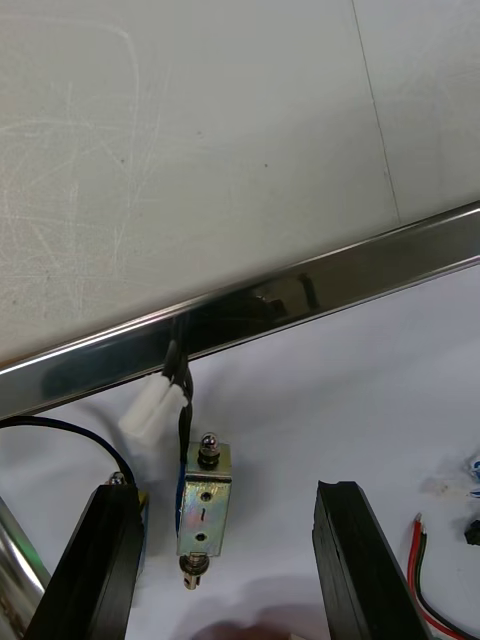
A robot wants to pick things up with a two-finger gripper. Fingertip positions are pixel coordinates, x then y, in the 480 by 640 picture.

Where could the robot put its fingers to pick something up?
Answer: [[143, 515], [255, 513]]

